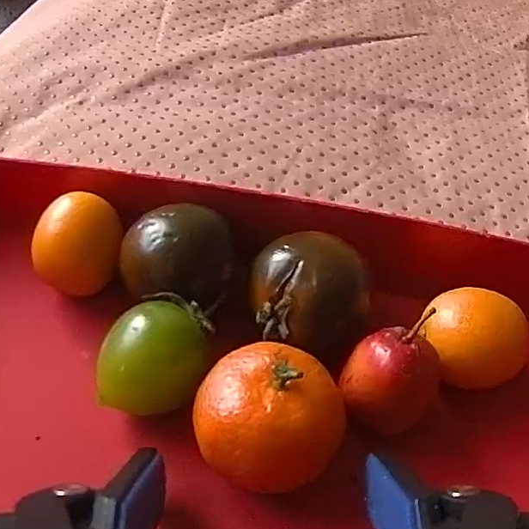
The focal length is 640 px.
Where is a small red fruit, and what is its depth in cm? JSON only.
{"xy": [389, 379], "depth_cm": 17.3}
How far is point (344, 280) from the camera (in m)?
0.187
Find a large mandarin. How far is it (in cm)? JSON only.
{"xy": [269, 416], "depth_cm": 15.5}
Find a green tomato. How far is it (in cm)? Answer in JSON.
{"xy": [150, 357], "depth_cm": 16.9}
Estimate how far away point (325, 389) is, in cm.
16.5
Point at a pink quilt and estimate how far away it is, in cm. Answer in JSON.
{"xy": [342, 63], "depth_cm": 30.8}
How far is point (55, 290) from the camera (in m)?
0.208
